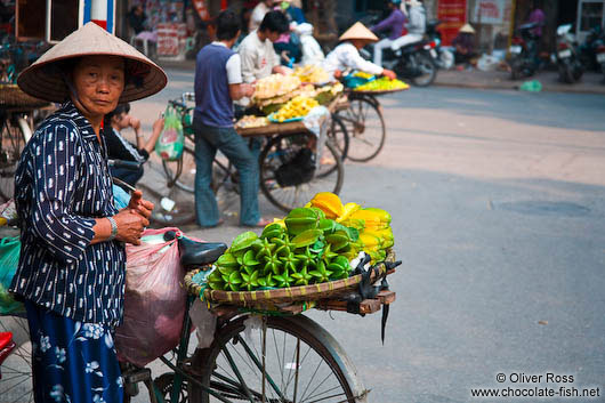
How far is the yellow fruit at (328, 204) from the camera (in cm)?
297.5
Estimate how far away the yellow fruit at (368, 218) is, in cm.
292.0
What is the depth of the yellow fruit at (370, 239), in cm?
279.5
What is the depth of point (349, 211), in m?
2.976
